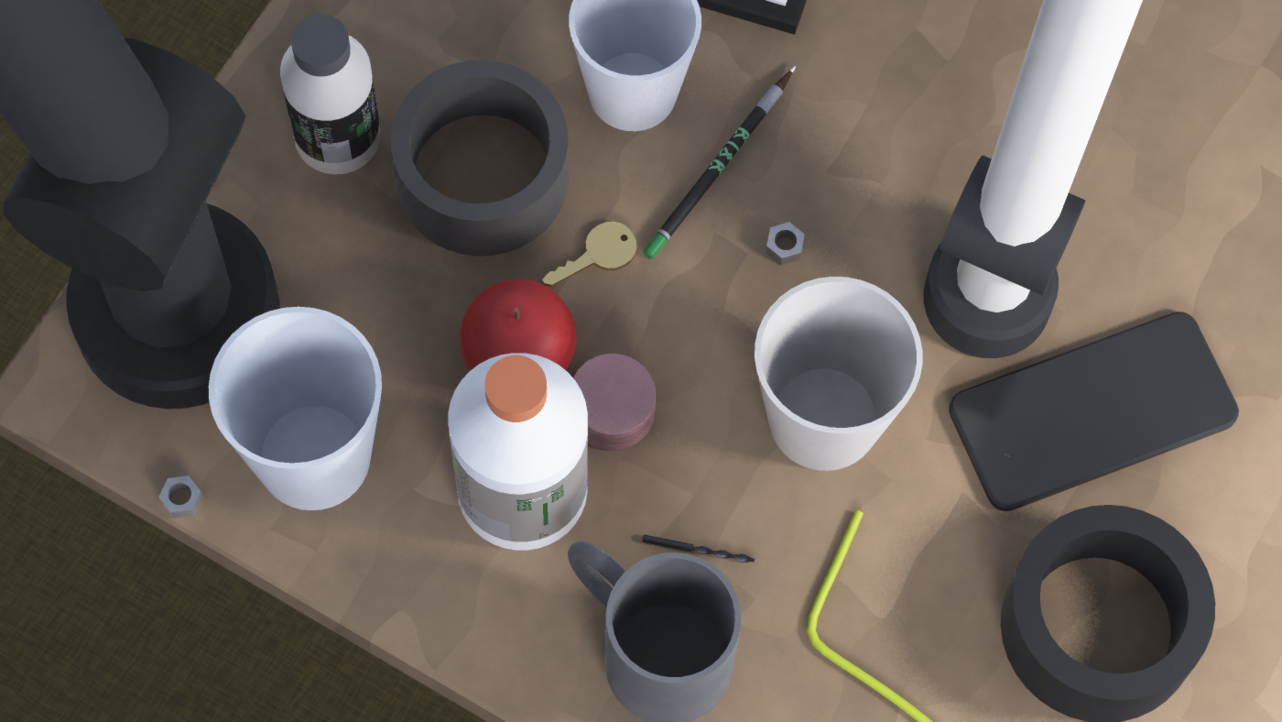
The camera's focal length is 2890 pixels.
the point at (179, 432) z-depth ... 1.55 m
the bottle @ (519, 450) z-depth ... 1.41 m
the cylinder @ (616, 400) z-depth ... 1.53 m
the point at (1038, 335) z-depth ... 1.57 m
